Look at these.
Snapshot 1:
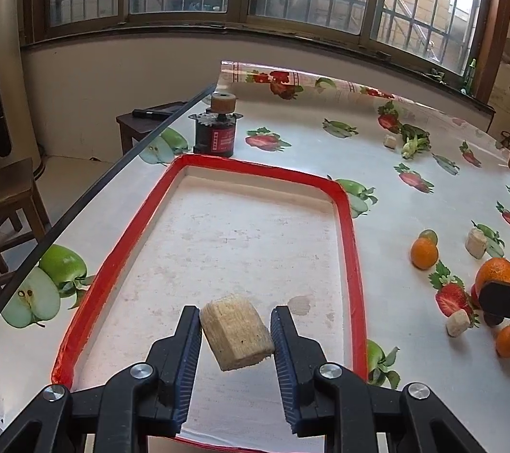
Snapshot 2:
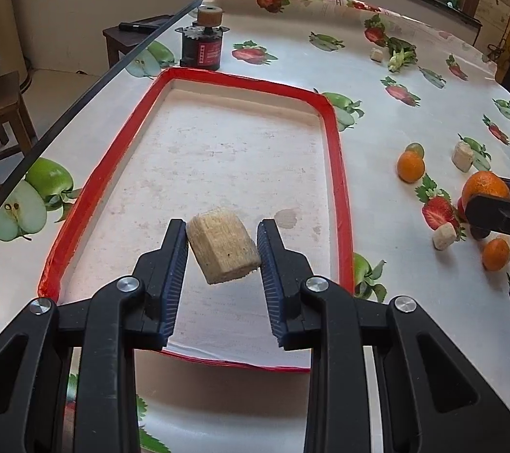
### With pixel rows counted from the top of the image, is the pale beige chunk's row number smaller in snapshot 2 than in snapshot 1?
Yes

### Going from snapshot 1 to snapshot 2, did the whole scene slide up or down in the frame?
Up

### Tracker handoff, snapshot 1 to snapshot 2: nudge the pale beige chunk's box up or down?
Up

